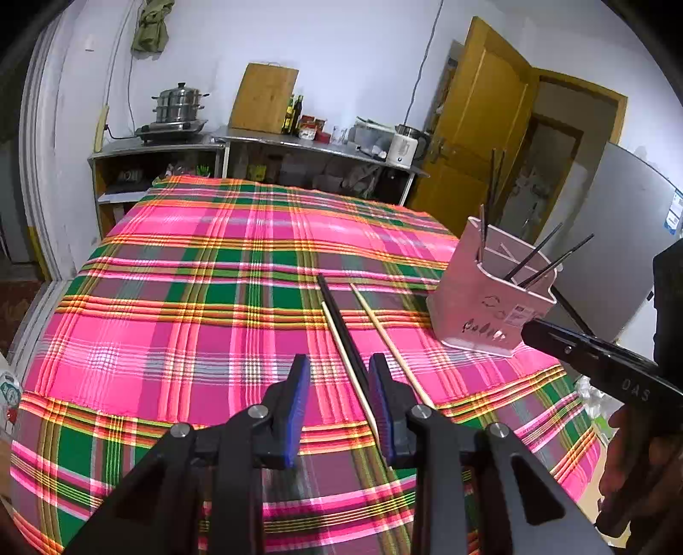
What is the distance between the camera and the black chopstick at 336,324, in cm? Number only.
28.6
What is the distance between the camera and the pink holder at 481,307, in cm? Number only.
27.4
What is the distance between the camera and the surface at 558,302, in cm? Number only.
87.3
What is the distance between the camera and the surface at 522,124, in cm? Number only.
130.6
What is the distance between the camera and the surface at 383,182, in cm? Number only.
168.6
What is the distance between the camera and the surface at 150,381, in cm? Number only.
17.5
